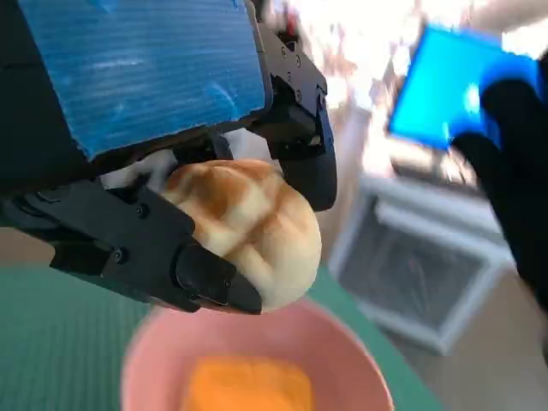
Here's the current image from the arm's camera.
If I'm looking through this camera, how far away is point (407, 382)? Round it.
Point (407, 382) sits about 39 cm away.
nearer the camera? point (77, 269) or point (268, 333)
Point (77, 269) sits closer.
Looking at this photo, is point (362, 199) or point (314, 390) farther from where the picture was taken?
Probably point (362, 199).
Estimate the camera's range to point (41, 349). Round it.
Depth: 30 cm.
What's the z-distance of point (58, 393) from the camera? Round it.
28 cm or so.
